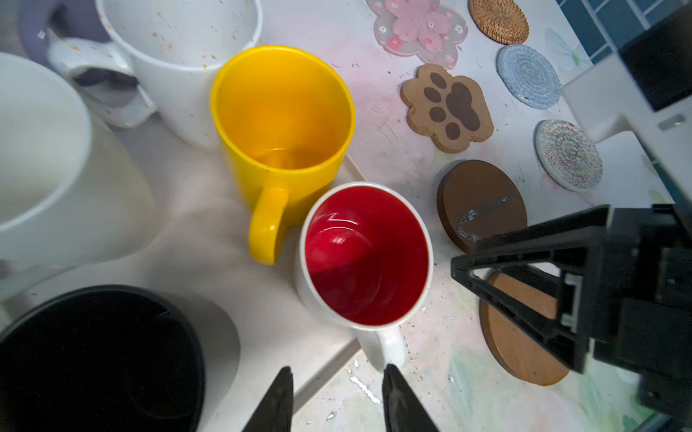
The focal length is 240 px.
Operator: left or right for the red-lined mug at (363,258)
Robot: Should be right.
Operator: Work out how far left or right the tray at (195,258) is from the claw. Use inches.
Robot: That's 4.5 in left.
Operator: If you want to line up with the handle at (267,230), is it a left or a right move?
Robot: I'm going with left.
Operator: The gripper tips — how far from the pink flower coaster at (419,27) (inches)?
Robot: My estimate: 15.8 in.
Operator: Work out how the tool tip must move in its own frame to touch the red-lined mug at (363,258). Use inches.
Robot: Go 0.8 in right, 1.0 in down and 4.4 in forward.
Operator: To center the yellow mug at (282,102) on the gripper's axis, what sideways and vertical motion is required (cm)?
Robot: To center the yellow mug at (282,102) on the tool axis, the gripper moves 4.2 cm left and 8.6 cm up.
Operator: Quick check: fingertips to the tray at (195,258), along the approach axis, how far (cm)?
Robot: Something like 10.3 cm.
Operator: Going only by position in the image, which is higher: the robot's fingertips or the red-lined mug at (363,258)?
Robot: The red-lined mug at (363,258) is higher in the image.
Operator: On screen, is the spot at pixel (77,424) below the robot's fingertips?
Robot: Yes.
